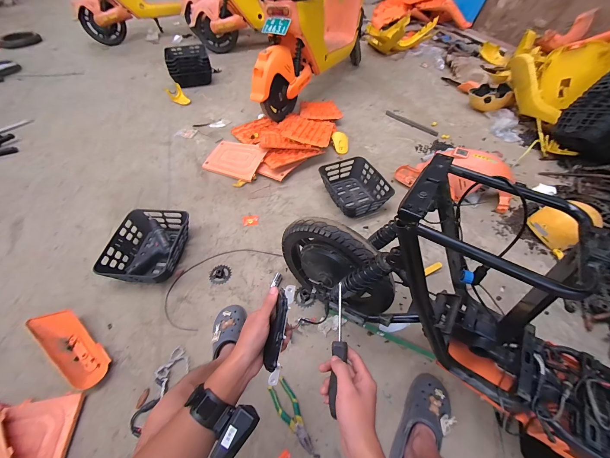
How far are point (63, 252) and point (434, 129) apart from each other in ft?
7.06

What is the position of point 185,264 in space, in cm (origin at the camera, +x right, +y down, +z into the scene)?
(-49.6, 14.6, 106.3)

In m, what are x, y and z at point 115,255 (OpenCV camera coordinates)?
(-0.757, 0.105, 1.030)

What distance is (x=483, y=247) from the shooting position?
1110 millimetres

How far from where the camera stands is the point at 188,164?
1475mm

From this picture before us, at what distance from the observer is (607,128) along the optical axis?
49.93 inches

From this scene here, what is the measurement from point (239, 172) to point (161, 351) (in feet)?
2.94

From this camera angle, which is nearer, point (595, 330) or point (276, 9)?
point (595, 330)

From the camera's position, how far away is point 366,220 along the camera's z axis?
1.22m

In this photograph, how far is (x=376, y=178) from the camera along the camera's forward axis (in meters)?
1.29

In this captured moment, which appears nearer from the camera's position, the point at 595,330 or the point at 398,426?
the point at 398,426

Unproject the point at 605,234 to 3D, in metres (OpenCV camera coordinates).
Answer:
(0.447, 0.008, 0.382)

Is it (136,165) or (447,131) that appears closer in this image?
(136,165)

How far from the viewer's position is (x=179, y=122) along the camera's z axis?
5.660 feet

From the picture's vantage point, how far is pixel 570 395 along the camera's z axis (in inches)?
21.98

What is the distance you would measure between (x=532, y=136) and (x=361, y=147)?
1114mm

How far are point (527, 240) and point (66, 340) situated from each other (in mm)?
1874

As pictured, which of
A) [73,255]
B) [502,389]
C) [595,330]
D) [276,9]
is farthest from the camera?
[276,9]

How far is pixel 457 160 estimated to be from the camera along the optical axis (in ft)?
4.01

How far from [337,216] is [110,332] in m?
0.99

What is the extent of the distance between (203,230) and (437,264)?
1024mm

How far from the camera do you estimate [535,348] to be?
608 mm

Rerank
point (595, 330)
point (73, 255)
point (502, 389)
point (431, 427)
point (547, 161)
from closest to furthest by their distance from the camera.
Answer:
1. point (502, 389)
2. point (431, 427)
3. point (595, 330)
4. point (73, 255)
5. point (547, 161)
